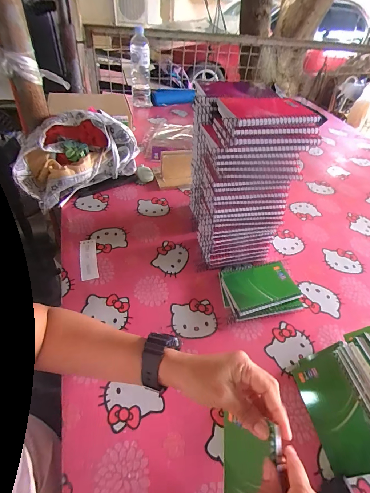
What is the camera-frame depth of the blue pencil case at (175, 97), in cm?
118.7
